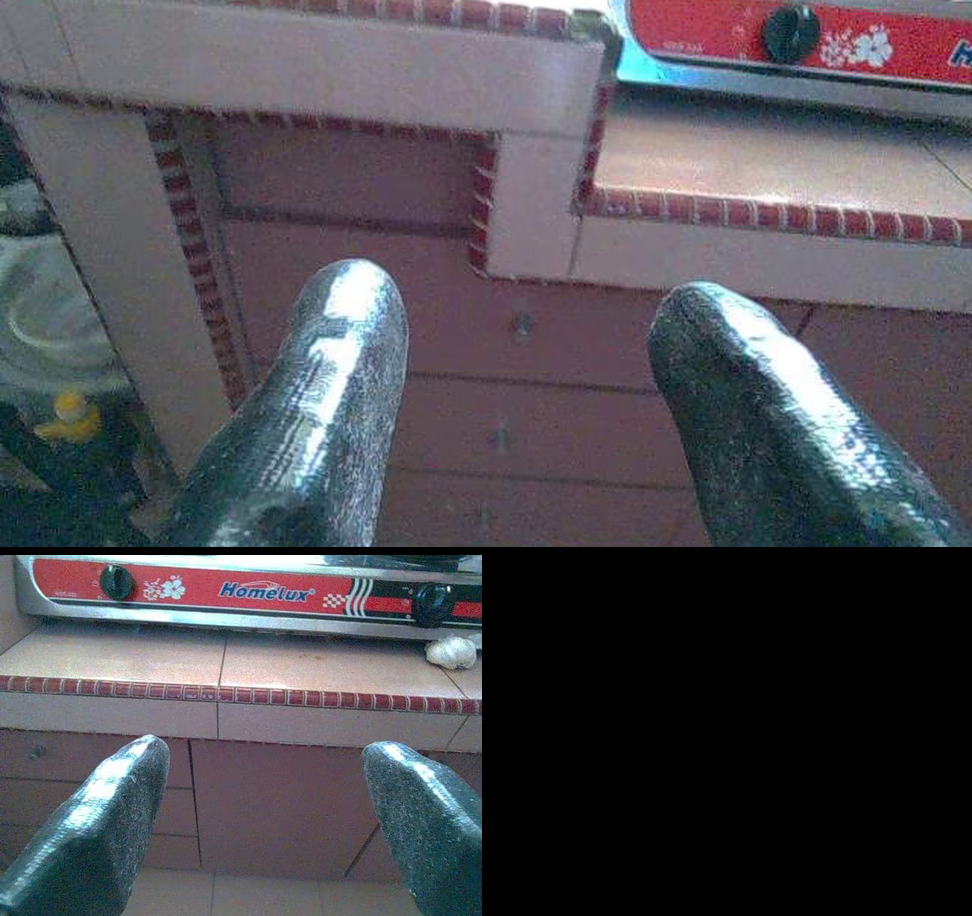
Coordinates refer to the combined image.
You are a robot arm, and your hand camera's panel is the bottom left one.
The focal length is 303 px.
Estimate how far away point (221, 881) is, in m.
0.81
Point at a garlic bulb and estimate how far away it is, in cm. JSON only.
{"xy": [450, 650], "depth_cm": 37.1}
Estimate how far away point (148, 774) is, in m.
0.08
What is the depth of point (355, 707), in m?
0.33
